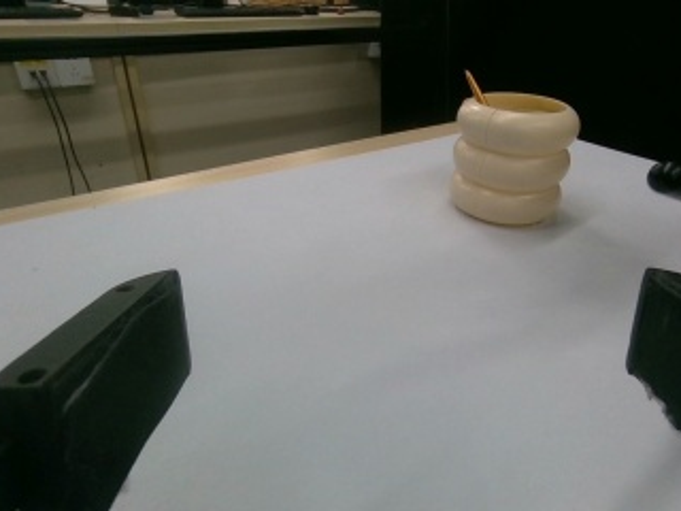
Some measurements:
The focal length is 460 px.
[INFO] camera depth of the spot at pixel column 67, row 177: 1379 millimeters
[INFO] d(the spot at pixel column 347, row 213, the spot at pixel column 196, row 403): 238 millimeters
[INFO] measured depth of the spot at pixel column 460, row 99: 1547 millimeters
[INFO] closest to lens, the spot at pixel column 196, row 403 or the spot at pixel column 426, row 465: the spot at pixel column 426, row 465
